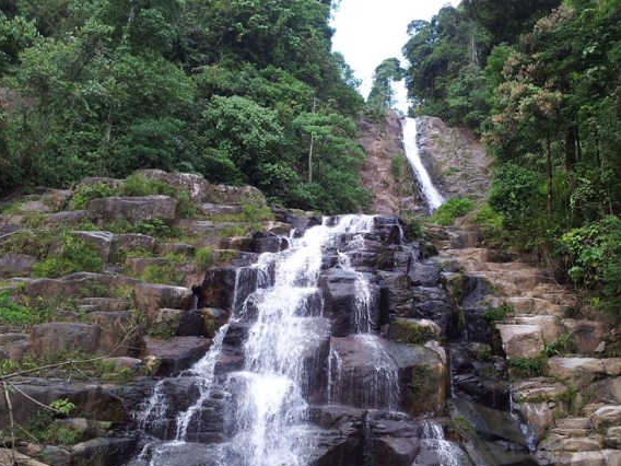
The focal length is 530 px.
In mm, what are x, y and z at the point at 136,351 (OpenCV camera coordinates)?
(-3813, 2605, 11787)

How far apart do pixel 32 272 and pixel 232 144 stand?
34.6ft

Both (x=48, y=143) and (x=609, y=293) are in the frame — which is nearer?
(x=609, y=293)

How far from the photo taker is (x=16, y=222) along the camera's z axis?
15516 millimetres

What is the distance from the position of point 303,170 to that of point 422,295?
540 inches

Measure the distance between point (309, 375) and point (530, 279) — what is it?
7.21m

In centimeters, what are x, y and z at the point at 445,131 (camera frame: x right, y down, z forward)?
(899, -671, 3533)

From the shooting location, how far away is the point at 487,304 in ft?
44.0

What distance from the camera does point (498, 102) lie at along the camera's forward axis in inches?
647

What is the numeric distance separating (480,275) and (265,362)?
681cm

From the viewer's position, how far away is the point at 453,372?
38.6ft

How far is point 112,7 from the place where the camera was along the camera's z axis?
21.9 m

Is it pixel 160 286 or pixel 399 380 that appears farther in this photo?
pixel 160 286

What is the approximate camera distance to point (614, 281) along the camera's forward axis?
1110cm

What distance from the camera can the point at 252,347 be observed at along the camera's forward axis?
12.0 meters

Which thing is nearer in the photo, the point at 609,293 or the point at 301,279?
the point at 609,293

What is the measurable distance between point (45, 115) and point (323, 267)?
11.2 m

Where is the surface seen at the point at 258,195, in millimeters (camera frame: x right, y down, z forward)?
(-1935, -1405, 20189)

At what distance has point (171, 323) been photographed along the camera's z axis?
40.7 ft

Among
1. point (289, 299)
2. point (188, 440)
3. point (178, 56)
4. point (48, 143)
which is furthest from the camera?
point (178, 56)

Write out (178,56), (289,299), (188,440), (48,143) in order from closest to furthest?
(188,440) → (289,299) → (48,143) → (178,56)

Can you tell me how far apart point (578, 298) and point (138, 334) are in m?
10.7

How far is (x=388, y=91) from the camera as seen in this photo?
48095 mm
